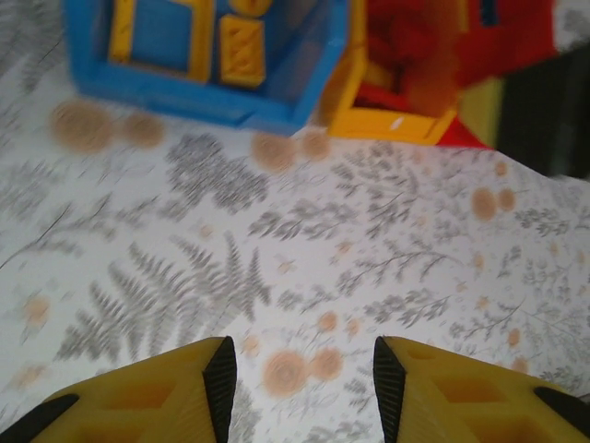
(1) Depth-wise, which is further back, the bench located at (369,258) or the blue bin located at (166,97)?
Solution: The bench.
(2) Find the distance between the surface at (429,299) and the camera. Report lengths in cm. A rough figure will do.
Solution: Roughly 38cm from the viewpoint.
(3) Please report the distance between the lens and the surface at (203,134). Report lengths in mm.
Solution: Depth: 293mm.
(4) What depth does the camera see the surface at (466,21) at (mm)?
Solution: 311mm or so.
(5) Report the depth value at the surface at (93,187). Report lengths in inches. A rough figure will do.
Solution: About 10in from the camera.
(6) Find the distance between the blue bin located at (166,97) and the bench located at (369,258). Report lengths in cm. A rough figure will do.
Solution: They're about 23cm apart.
